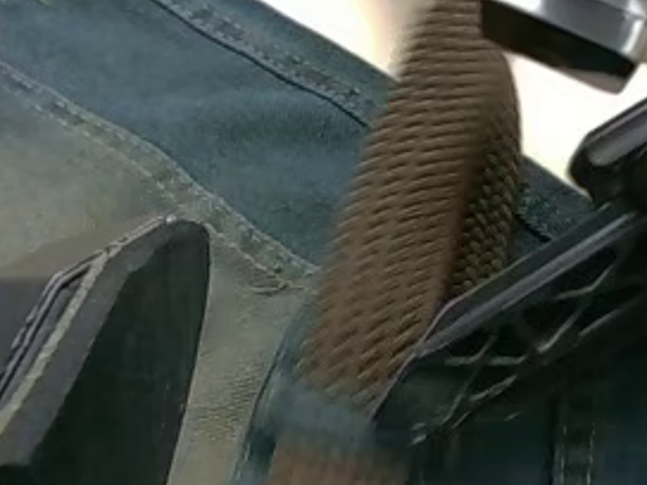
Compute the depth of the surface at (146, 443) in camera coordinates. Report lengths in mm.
approximately 85 mm

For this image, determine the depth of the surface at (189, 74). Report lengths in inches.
approximately 12.0 in

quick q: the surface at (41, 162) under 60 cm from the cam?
yep

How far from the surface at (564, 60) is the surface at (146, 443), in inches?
approximately 6.2 in

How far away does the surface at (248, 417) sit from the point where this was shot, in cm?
approximately 22.4 cm

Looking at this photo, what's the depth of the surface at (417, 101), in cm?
approximately 27.2 cm

